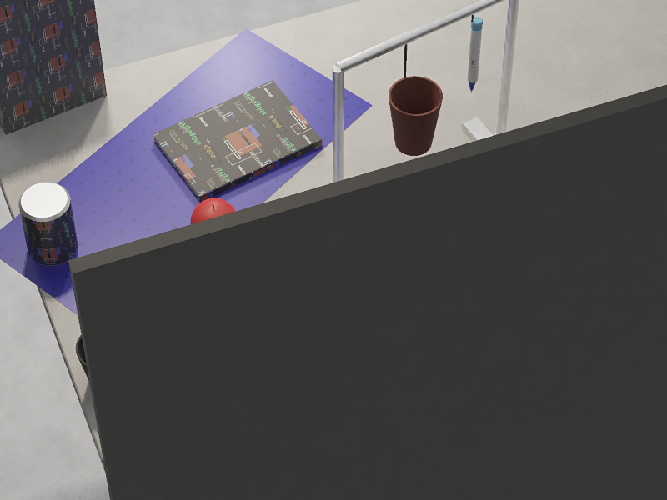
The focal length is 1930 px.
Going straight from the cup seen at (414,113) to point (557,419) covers 49 cm.
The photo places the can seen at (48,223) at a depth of 275 cm.
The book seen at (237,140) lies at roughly 296 cm from the camera.
